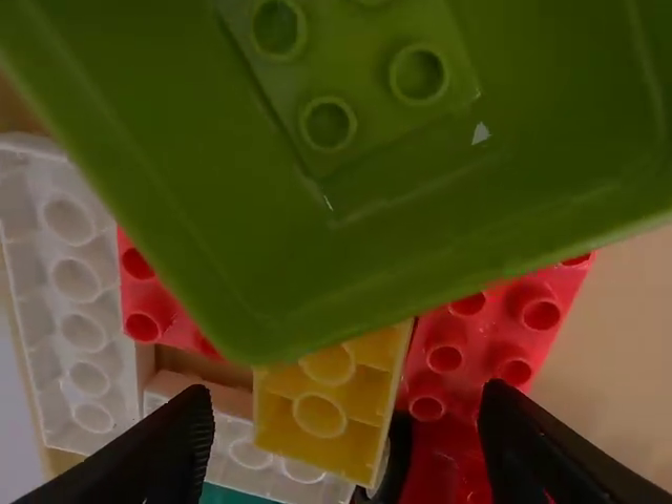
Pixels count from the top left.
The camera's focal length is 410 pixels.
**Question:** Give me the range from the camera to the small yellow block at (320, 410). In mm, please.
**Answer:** 91 mm

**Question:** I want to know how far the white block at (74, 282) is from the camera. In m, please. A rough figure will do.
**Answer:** 0.11 m

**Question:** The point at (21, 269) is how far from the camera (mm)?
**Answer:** 102 mm

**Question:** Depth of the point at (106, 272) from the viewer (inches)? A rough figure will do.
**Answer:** 4 in

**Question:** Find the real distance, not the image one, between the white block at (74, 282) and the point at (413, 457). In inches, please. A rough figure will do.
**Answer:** 4 in

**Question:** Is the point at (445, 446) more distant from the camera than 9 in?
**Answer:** nope

